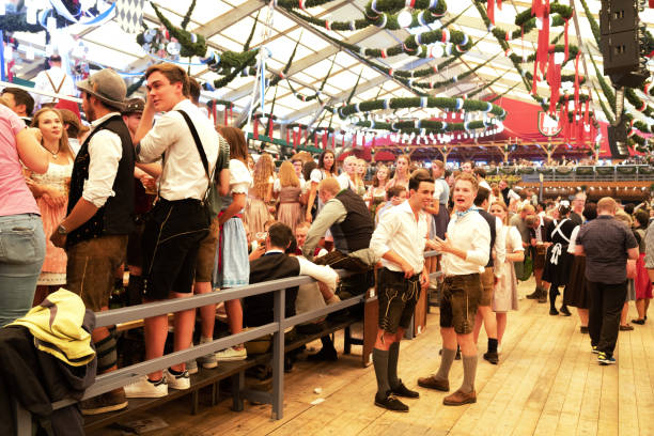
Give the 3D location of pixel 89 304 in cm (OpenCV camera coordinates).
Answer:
(-98, 35, 221)

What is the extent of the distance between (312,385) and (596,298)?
2857 mm

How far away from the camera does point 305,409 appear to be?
11.2ft

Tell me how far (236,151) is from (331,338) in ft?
6.91

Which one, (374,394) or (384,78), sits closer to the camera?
(374,394)

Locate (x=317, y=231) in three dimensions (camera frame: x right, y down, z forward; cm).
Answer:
(-7, 10, 401)

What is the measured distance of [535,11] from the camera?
18.3 feet

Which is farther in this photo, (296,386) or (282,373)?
(296,386)

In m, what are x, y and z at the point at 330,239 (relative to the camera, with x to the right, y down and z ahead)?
(0.04, 0.22, 5.46)

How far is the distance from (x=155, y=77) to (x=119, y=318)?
1.07 metres

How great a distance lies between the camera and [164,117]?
2.34m

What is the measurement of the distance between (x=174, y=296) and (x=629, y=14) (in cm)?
428

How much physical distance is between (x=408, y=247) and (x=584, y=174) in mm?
23783

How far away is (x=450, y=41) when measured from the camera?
10078mm

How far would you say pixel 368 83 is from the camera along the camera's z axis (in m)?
24.5

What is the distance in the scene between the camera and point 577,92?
32.4ft

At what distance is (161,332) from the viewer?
2.50 meters

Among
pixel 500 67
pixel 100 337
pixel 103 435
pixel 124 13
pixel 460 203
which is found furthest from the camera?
pixel 500 67

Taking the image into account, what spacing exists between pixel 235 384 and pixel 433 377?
1.51 metres

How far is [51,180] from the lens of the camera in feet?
8.89

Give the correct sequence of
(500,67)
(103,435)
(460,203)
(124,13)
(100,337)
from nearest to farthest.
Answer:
(100,337) → (103,435) → (460,203) → (124,13) → (500,67)

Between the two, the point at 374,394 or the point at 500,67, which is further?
the point at 500,67

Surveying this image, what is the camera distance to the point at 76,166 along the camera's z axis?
222 centimetres
